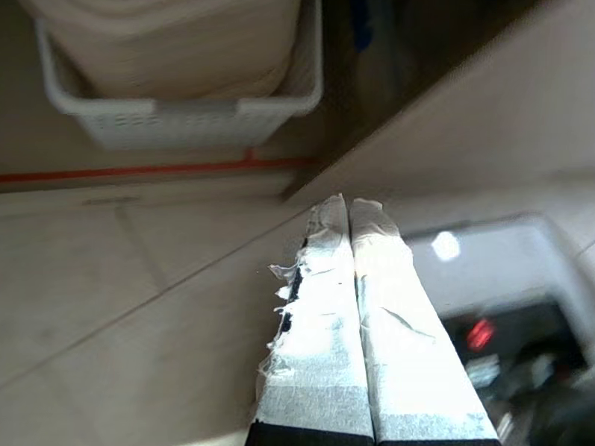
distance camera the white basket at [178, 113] 48.0 centimetres from the camera.
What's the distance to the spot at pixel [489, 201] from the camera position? I'd say 85.6 centimetres.
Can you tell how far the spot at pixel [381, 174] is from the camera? Approximately 56.9 centimetres.
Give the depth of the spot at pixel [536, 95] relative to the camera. 35.7 centimetres from the camera.
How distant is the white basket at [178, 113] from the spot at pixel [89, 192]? They're about 17.6 centimetres apart.
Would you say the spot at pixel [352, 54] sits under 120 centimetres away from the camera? Yep.
